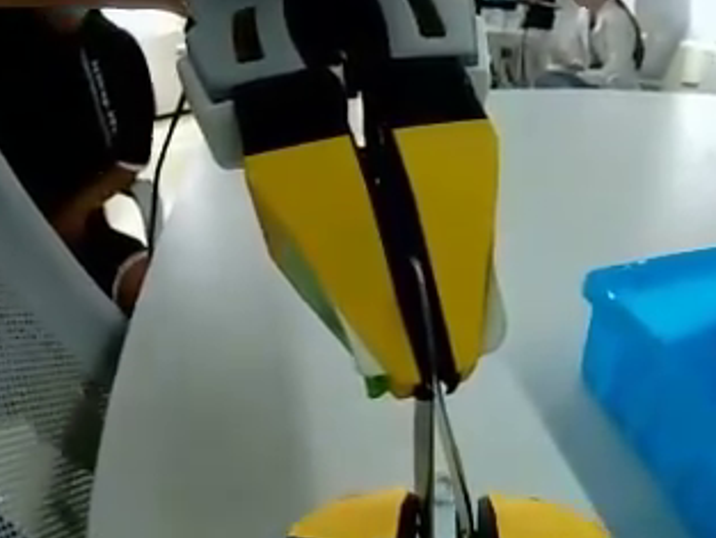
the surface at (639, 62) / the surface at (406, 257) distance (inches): 92.5
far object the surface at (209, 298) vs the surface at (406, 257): surface at (209, 298)
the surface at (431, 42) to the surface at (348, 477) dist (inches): 6.1
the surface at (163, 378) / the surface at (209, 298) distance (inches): 2.9
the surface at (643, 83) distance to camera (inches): 72.5
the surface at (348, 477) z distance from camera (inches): 7.0
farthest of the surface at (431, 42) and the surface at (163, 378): surface at (163, 378)
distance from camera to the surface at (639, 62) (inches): 71.5
